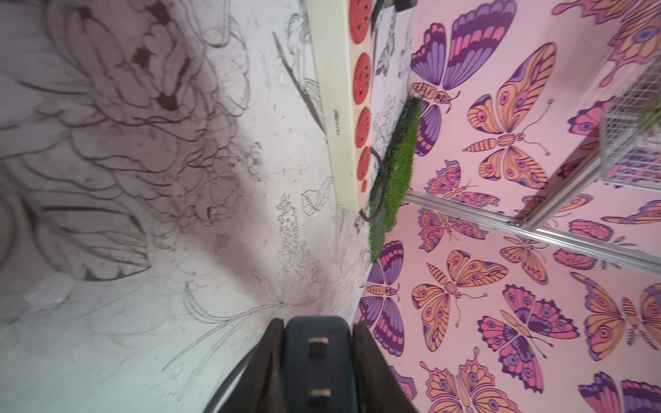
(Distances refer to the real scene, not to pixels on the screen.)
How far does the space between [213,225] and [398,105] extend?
1.538ft

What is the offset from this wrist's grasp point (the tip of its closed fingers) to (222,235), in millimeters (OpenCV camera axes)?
(-60, -32, 46)

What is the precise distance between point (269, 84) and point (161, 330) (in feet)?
0.470

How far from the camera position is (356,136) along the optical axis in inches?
8.61

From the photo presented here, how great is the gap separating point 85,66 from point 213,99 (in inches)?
1.87

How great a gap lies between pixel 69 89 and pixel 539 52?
24.42 inches

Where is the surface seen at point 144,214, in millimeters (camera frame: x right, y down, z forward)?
(-75, 5, 99)

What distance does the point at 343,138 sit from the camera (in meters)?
0.221

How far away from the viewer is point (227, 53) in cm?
11.4

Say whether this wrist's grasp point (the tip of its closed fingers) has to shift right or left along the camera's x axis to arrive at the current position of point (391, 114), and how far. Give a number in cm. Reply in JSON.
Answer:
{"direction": "right", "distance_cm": 14.2}

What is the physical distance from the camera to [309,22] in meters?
0.159

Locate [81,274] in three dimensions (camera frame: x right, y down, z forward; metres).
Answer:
(-0.088, 0.025, 0.085)

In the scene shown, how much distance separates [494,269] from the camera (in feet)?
2.320

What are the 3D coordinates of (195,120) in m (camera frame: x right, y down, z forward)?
(-0.058, -0.036, 0.108)

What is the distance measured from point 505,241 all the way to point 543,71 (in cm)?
49.9

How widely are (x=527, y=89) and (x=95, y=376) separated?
690 mm

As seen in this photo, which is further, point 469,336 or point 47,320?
point 469,336

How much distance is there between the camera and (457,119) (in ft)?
1.882

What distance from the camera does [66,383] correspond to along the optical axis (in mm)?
90

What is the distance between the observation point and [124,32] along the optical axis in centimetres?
7.9

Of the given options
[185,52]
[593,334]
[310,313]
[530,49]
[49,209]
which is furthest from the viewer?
[593,334]

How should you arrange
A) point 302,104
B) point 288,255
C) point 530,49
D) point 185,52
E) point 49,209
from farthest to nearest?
point 530,49 > point 288,255 > point 302,104 > point 185,52 > point 49,209

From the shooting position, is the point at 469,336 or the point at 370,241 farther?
the point at 469,336

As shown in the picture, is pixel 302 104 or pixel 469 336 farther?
pixel 469 336

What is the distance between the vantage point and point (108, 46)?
76 mm

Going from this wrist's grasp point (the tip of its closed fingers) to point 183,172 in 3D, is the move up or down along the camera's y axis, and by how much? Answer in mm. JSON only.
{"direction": "up", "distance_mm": 64}

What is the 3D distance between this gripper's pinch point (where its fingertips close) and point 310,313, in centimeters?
25.0
